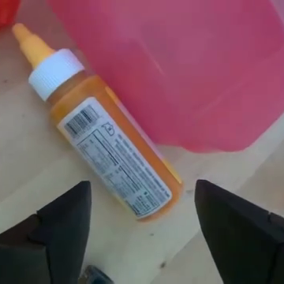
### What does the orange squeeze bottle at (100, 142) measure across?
0.033 m

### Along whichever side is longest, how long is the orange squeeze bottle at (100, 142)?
0.129 m

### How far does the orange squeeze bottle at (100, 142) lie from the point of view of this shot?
0.124 m

